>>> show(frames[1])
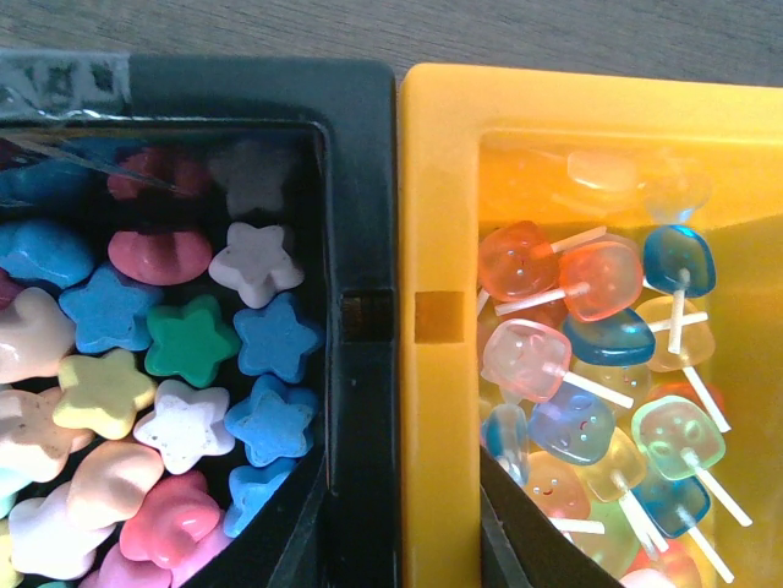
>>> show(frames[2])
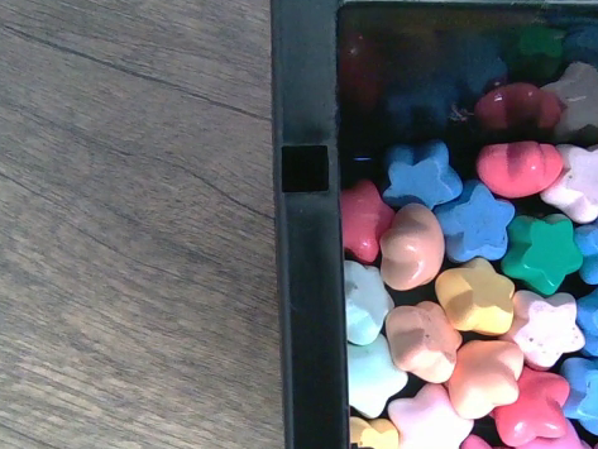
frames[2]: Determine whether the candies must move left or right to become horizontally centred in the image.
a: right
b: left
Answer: b
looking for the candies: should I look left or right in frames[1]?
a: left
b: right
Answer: a
